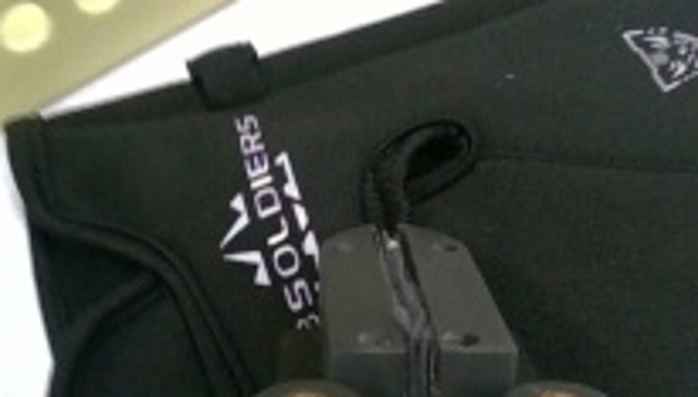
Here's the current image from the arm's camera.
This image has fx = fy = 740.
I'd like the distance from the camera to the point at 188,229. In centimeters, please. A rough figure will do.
11 centimeters
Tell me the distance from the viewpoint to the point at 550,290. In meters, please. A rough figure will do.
0.11 meters
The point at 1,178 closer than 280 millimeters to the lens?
Yes
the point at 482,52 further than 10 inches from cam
No
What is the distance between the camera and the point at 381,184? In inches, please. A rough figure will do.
5 inches
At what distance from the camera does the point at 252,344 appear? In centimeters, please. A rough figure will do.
10 centimeters
